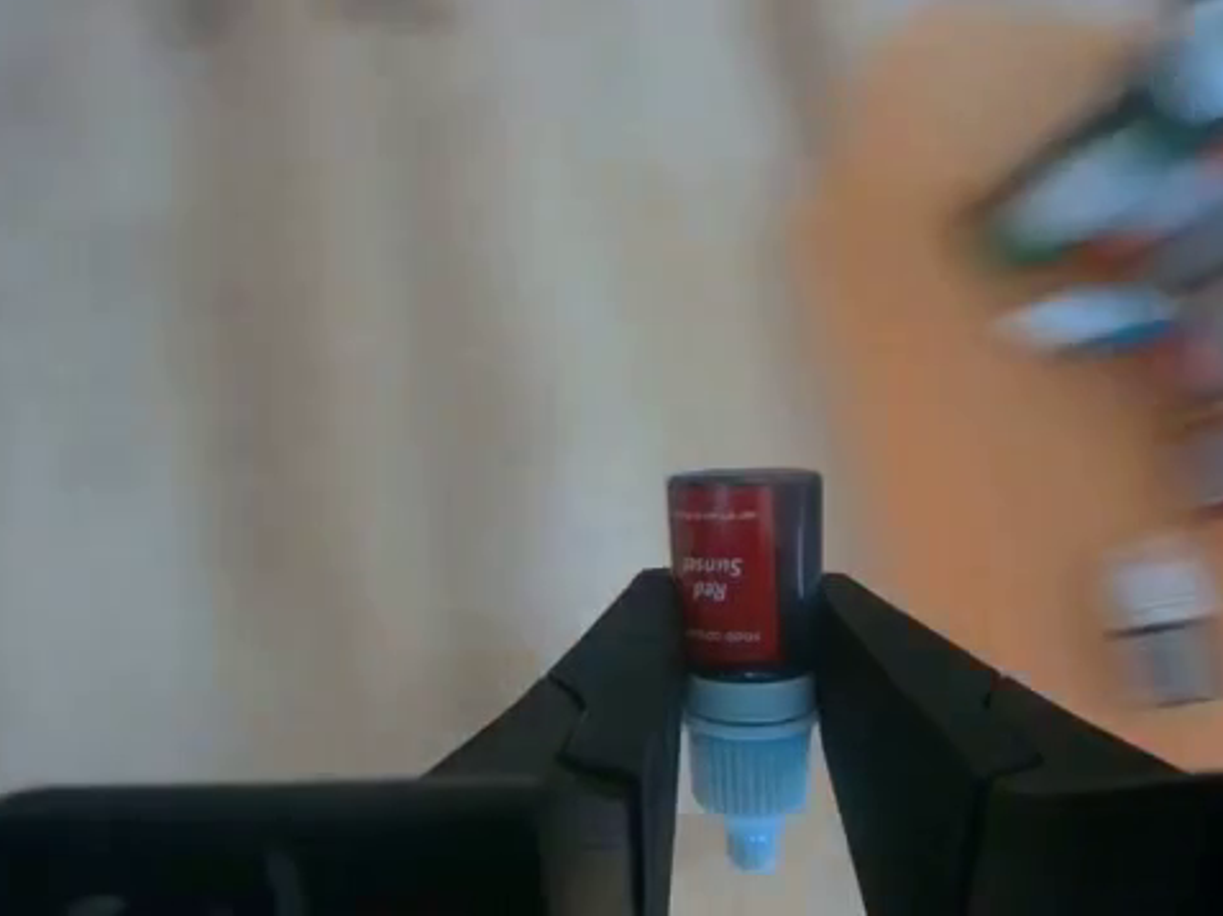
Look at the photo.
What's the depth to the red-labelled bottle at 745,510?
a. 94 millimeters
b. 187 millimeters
a.
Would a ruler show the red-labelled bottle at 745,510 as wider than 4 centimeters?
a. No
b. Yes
a.
